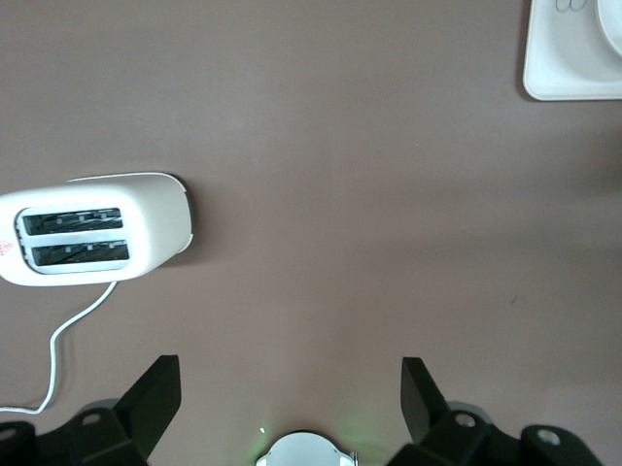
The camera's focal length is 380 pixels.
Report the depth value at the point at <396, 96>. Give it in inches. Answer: 22.3 in from the camera.
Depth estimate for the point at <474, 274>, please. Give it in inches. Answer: Looks like 24.8 in.
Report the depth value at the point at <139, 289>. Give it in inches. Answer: About 25.6 in.
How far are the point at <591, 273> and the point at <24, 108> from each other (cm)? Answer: 95.4 cm
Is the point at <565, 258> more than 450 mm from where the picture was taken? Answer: yes
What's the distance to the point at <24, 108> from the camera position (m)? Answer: Around 0.584 m.
